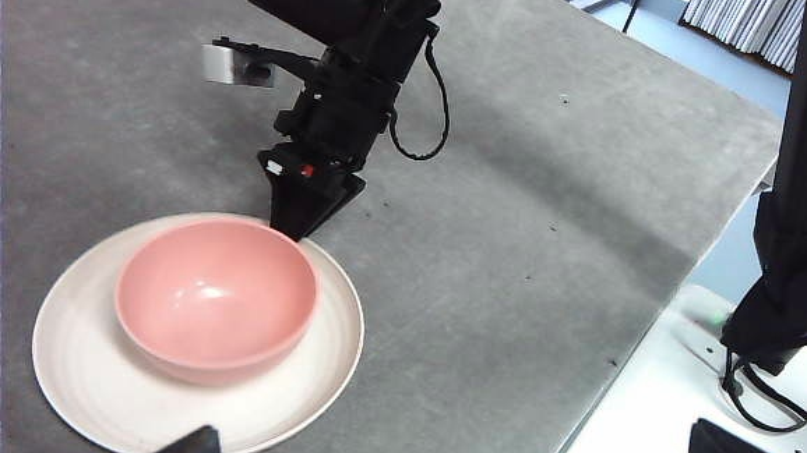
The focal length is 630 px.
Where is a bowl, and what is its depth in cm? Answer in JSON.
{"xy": [218, 300], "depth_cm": 46.7}
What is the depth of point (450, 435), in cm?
44.1
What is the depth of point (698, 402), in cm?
51.4
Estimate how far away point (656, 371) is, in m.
0.527
